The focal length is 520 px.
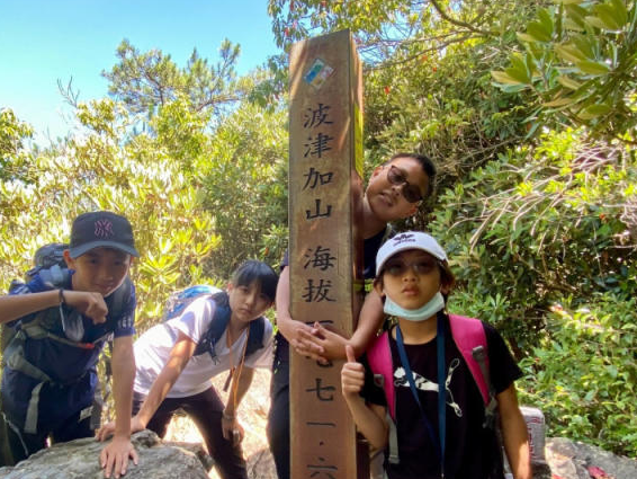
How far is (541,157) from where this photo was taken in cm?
548

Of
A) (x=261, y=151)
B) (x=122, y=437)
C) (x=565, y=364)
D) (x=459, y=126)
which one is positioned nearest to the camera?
(x=122, y=437)

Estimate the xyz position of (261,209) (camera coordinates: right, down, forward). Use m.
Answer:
(-1.21, -0.61, 10.67)

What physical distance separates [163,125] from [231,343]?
7803 mm

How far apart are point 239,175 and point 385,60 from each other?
14.0 feet

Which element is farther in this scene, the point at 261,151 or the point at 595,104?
the point at 261,151

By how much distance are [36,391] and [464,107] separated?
632 cm

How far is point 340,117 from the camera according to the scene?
2.77 metres

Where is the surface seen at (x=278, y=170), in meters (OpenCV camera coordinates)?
(-0.84, -1.33, 10.36)

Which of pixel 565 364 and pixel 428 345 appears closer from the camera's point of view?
pixel 428 345

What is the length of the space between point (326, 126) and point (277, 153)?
9322mm

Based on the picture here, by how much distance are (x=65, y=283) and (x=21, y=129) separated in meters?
7.96

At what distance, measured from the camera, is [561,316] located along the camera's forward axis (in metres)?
5.18

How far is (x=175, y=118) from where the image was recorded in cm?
1001

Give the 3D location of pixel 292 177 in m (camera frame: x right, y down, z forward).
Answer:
(-0.16, -0.33, 2.83)

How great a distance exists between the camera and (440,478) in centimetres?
192

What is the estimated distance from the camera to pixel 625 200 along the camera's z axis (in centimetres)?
469

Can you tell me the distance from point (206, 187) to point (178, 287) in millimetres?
5455

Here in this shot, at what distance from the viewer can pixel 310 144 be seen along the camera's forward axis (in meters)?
2.80

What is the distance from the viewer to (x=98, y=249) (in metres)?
2.38

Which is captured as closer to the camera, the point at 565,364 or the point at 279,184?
the point at 565,364

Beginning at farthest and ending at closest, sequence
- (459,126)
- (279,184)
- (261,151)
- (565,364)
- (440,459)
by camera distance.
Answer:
1. (261,151)
2. (279,184)
3. (459,126)
4. (565,364)
5. (440,459)

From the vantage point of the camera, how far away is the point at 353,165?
274cm
